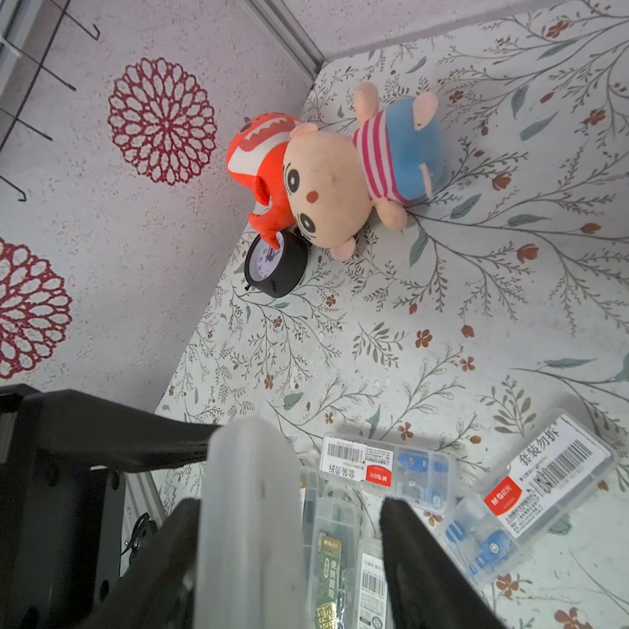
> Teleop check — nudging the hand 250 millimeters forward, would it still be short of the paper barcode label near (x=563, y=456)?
no
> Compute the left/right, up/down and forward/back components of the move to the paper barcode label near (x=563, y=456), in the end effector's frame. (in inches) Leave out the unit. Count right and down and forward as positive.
[6.7, 3.5, 4.2]
